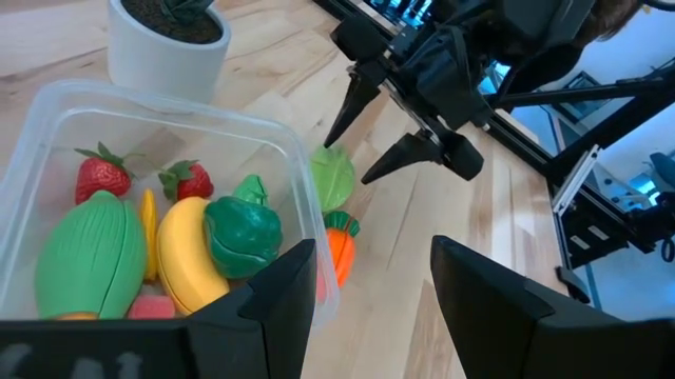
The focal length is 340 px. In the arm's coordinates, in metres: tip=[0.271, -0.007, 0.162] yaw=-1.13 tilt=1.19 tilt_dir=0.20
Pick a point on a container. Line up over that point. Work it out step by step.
Container: pixel (85, 112)
Spot straight below the gripper: below the picture
Gap right in the picture ≈ -0.134 m
Gap up in the picture ≈ 0.122 m
Picture right, in the arm's axes = (cos(yaw), sin(yaw)) = (cos(-1.13), sin(-1.13)) = (0.427, -0.904)
Picture up, in the arm's axes = (-sin(yaw), cos(yaw)) = (0.904, 0.427)
Move = gap right × picture right + gap up × picture up = -0.134 × (0.427, -0.904) + 0.122 × (0.904, 0.427) = (0.053, 0.173) m
Target = tip + move = (0.271, -0.007) + (0.053, 0.173) = (0.324, 0.166) m
Distance to move = √(0.053² + 0.173²) = 0.181 m
Lined up before moving (within 0.02 m)? 0.181 ≥ 0.02, so no
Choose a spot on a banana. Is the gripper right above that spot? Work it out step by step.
Banana: pixel (193, 282)
Spot straight below the gripper: below the picture
Gap right in the picture ≈ -0.037 m
Gap up in the picture ≈ 0.043 m
Picture right, in the arm's axes = (cos(yaw), sin(yaw)) = (cos(-1.13), sin(-1.13)) = (0.427, -0.904)
Picture up, in the arm's axes = (-sin(yaw), cos(yaw)) = (0.904, 0.427)
Move = gap right × picture right + gap up × picture up = -0.037 × (0.427, -0.904) + 0.043 × (0.904, 0.427) = (0.023, 0.052) m
Target = tip + move = (0.271, -0.007) + (0.023, 0.052) = (0.294, 0.045) m
Distance to move = √(0.023² + 0.052²) = 0.057 m
Lined up (within 0.02 m)? 0.057 ≥ 0.02, so no
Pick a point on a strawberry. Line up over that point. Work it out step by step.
Strawberry: pixel (186, 180)
Spot straight below the gripper: below the picture
Gap right in the picture ≈ -0.065 m
Gap up in the picture ≈ 0.119 m
Picture right, in the arm's axes = (cos(yaw), sin(yaw)) = (cos(-1.13), sin(-1.13)) = (0.427, -0.904)
Picture up, in the arm's axes = (-sin(yaw), cos(yaw)) = (0.904, 0.427)
Move = gap right × picture right + gap up × picture up = -0.065 × (0.427, -0.904) + 0.119 × (0.904, 0.427) = (0.080, 0.110) m
Target = tip + move = (0.271, -0.007) + (0.080, 0.110) = (0.351, 0.103) m
Distance to move = √(0.080² + 0.110²) = 0.136 m
Lined up before moving (within 0.02 m)? 0.136 ≥ 0.02, so no
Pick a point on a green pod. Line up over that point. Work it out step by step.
Green pod: pixel (92, 258)
Spot straight below the gripper: below the picture
Gap right in the picture ≈ -0.090 m
Gap up in the picture ≈ 0.035 m
Picture right, in the arm's axes = (cos(yaw), sin(yaw)) = (cos(-1.13), sin(-1.13)) = (0.427, -0.904)
Picture up, in the arm's axes = (-sin(yaw), cos(yaw)) = (0.904, 0.427)
Move = gap right × picture right + gap up × picture up = -0.090 × (0.427, -0.904) + 0.035 × (0.904, 0.427) = (-0.007, 0.096) m
Target = tip + move = (0.271, -0.007) + (-0.007, 0.096) = (0.264, 0.089) m
Distance to move = √((-0.007)² + 0.096²) = 0.096 m
Lined up before moving (within 0.02 m)? 0.096 ≥ 0.02, so no
